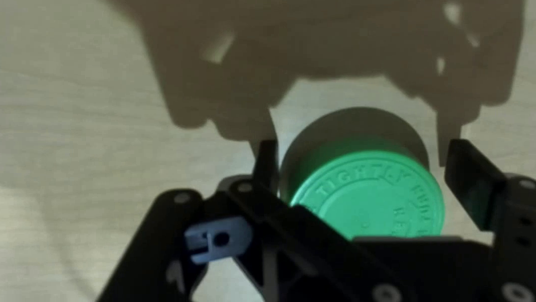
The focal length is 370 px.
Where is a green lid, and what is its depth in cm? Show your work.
Pixel: (361, 182)
Opposite edges: (289, 190), (438, 185)
Size in pixels = √((438 − 289)² + (190 − 185)²) = 149 px
Physical size ≈ 5.9 cm
Depth = focal length × physical size / size in pixels = 370 × 5.9 / 149 = 14.7 cm
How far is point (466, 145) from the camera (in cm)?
15.2
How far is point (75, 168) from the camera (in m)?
0.154
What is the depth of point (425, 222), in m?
0.149
